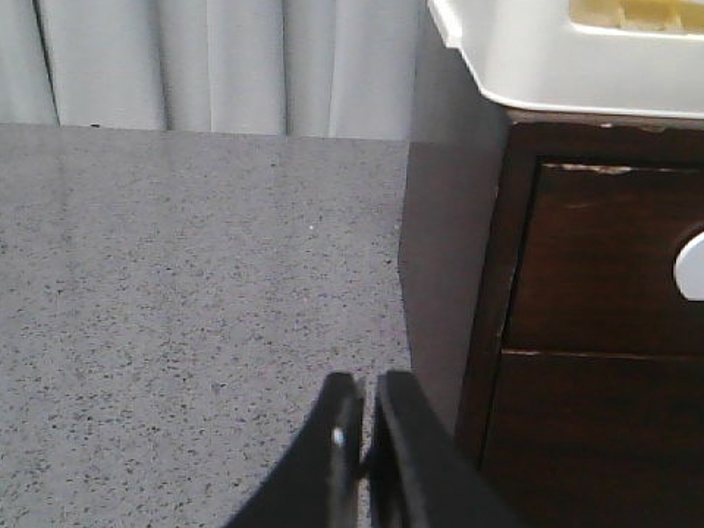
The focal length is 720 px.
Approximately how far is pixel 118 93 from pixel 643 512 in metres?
0.604

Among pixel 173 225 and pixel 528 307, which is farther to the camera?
pixel 173 225

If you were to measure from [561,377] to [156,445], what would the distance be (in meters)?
0.216

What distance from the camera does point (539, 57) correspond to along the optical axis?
9.30 inches

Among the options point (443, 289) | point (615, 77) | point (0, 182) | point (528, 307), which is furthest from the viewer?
point (0, 182)

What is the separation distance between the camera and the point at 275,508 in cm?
7.7

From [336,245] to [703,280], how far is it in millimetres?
340

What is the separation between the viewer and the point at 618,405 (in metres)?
0.299

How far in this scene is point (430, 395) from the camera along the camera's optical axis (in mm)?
373

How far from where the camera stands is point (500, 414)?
0.301 metres

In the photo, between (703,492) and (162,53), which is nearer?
(703,492)

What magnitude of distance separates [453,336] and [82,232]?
1.185ft

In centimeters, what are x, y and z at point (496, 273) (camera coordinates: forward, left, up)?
(26.7, -5.4, -0.4)

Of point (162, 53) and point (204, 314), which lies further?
point (162, 53)

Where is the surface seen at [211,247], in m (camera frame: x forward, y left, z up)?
(0.561, 0.108, 0.013)

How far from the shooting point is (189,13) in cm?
68.8

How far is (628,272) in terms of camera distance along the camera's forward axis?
0.267m

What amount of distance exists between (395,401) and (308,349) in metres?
0.363

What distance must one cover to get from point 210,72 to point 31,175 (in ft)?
0.637

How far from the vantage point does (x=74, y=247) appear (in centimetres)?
54.9

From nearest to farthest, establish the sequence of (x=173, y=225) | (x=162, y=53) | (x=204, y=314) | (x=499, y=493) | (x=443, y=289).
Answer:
(x=499, y=493) < (x=443, y=289) < (x=204, y=314) < (x=173, y=225) < (x=162, y=53)

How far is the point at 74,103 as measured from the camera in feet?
2.390

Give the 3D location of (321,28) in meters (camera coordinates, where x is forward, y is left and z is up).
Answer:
(0.705, 0.030, 0.233)
